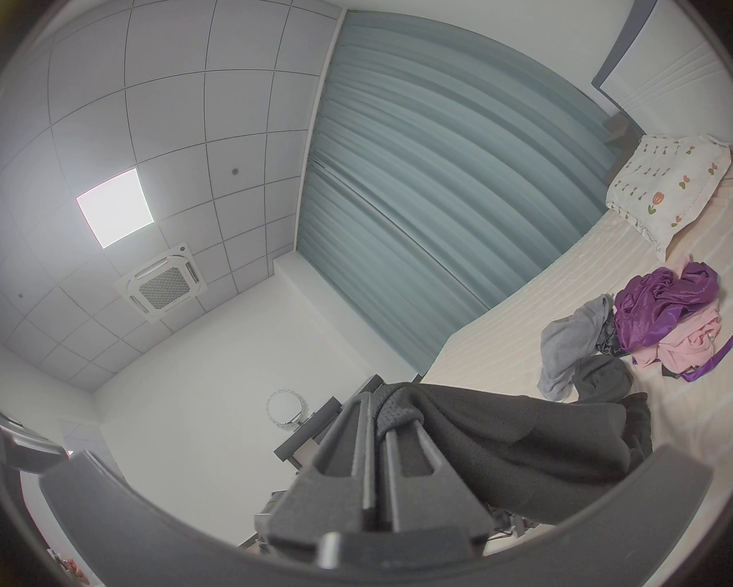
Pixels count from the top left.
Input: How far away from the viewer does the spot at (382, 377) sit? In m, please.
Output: 2.83
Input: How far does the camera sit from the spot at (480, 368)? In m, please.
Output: 0.89
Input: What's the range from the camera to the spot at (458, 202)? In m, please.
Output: 1.45
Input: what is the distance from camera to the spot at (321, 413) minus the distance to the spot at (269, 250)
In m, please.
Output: -0.69
